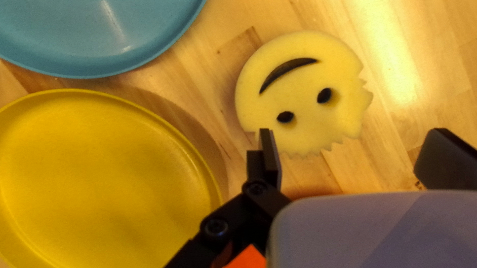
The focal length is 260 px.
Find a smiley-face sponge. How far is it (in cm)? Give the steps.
Pixel: (308, 89)
Opposite edges: (237, 115), (359, 75)
Size in the image = √((359 − 237)² + (115 − 75)²) = 128 px
Actual size ≈ 9.7 cm
Distance from the camera = focal length × actual size ÷ size in the image = 260 × 9.7 ÷ 128 = 19.7 cm
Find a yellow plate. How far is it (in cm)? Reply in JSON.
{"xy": [104, 178], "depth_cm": 27.1}
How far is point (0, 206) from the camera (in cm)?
27.8
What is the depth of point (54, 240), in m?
0.298
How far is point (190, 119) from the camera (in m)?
0.251
